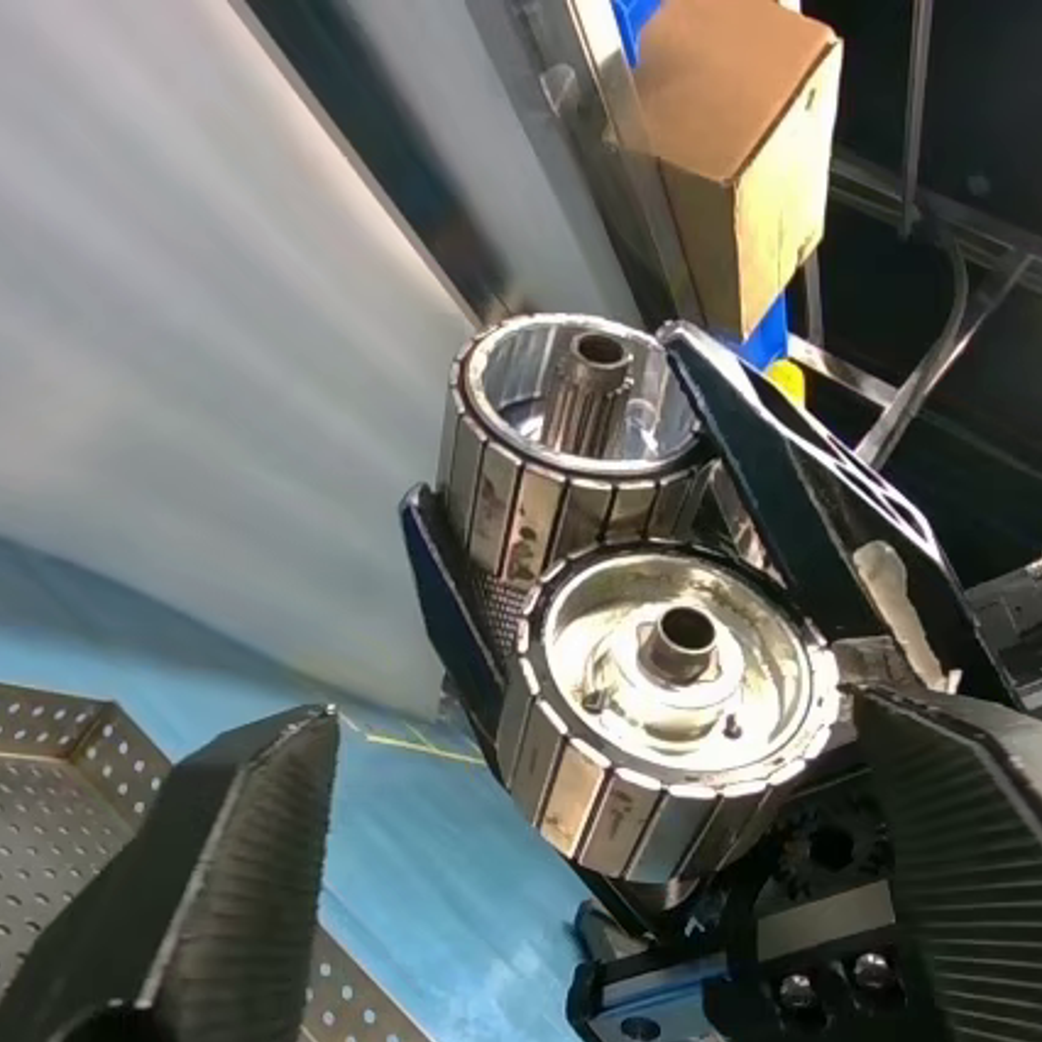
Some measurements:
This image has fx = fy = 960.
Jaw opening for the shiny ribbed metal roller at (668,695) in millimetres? The shiny ribbed metal roller at (668,695): about 33 mm.
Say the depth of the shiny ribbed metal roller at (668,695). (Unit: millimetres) 103 mm, roughly.
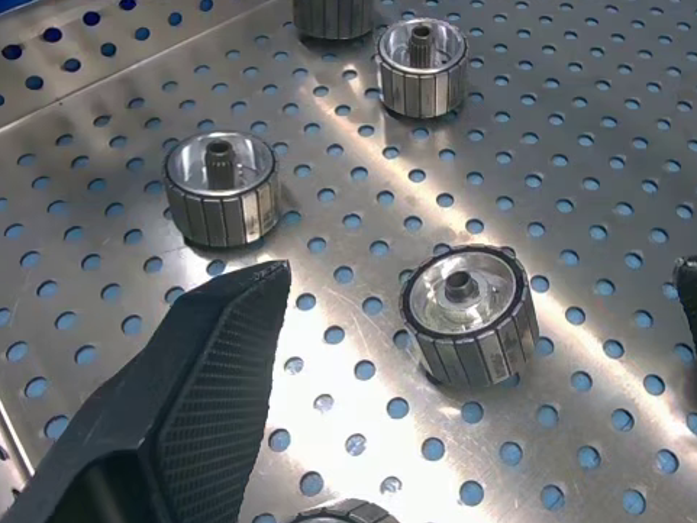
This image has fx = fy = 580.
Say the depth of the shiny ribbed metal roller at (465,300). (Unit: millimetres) 166 mm, roughly.
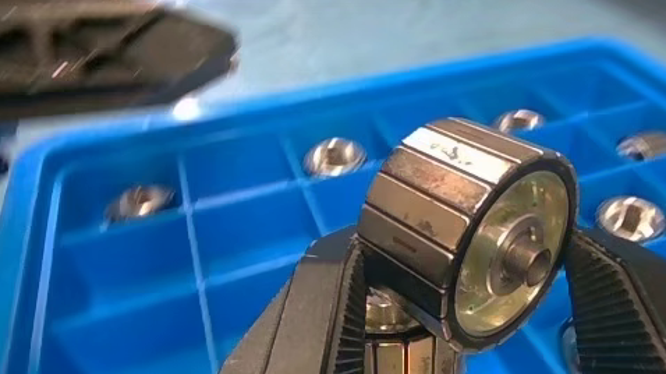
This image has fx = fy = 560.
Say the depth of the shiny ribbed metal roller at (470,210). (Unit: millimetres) 82 mm, roughly.
